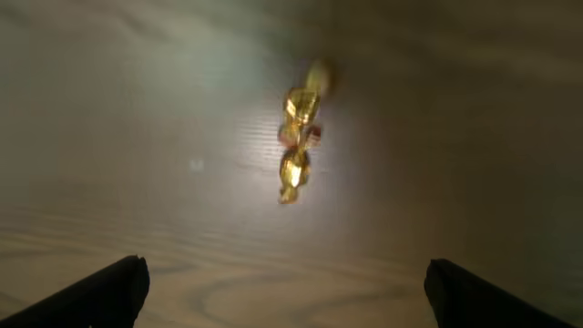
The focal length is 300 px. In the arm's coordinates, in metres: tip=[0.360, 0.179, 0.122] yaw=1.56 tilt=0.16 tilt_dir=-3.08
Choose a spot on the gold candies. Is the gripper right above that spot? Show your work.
Gold candies: at (296, 137)
Going straight down, the gripper lands at: (295, 150)
Error right in the picture ≈ 0.000 m
Error up in the picture ≈ 0.009 m
Picture right, in the arm's axes = (cos(yaw), sin(yaw)) = (cos(1.56), sin(1.56)) = (0.011, 1.000)
Picture up, in the arm's axes = (-sin(yaw), cos(yaw)) = (-1.000, 0.011)
Move = error right × picture right + error up × picture up = 0.000 × (0.011, 1.000) + 0.009 × (-1.000, 0.011) = (-0.009, 0.000) m
Target = tip + move = (0.360, 0.179) + (-0.009, 0.000) = (0.351, 0.179) m
Distance to move = √((-0.009)² + 0.000²) = 0.009 m
Lined up (within 0.02 m)? 0.009 < 0.02, so yes
